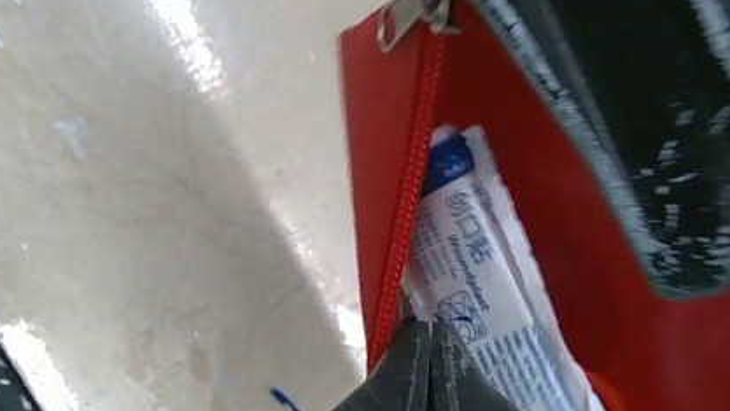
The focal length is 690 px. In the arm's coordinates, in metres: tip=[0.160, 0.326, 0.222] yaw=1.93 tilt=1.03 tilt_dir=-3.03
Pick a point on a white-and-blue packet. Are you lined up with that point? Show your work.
White-and-blue packet: pixel (480, 285)
Going straight down, the gripper lands at: (281, 333)
Offset right in the picture ≈ 0.004 m
Offset up in the picture ≈ 0.010 m
Picture right, in the arm's axes = (cos(yaw), sin(yaw)) = (cos(1.93), sin(1.93)) = (-0.352, 0.936)
Picture up, in the arm's axes = (-sin(yaw), cos(yaw)) = (-0.936, -0.352)
Move = offset right * picture right + offset up * picture up = 0.004 * (-0.352, 0.936) + 0.010 * (-0.936, -0.352) = (-0.011, 0.000) m
Goal = tip + move = (0.160, 0.326) + (-0.011, 0.000) = (0.149, 0.326) m
Length of the move = sqrt((-0.011)^2 + 0.000^2) = 0.011 m
Lined up (within 0.02 m)? 0.011 < 0.02, so yes
